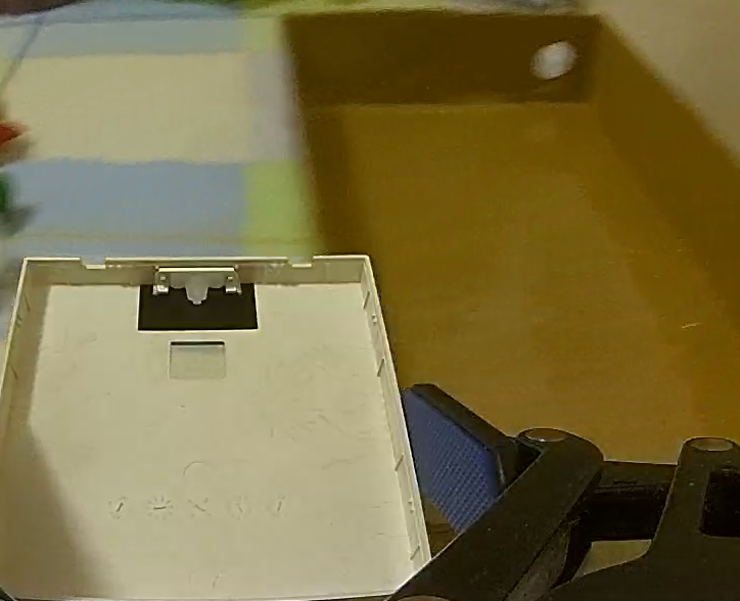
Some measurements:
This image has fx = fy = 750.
Distance, pixel column 242, row 123 to the shallow white plastic cover near column 202, row 425? Measure in centimeters. Leave out the unit.
=> 33.9
What's the distance to pixel column 523, row 500 from the camera position? Measure in centimeters. Leave out the unit.
=> 8.4
Is the shallow white plastic cover near column 202, row 425 located more distant from the camera compared to the brown cardboard box near column 560, row 241?
=> No
Which one is less deep in the scene, pixel column 134, row 565 or pixel column 363, row 248?
=> pixel column 134, row 565
i need the depth for pixel column 209, row 458
Measure in centimeters. Leave out the unit.
=> 14.1
How far into the scene is pixel column 242, row 123, counting from the camera? Measure in centimeters. Leave out the unit.
=> 45.4
Is pixel column 722, row 52 nearer than 30 cm to the camera or not?
=> No
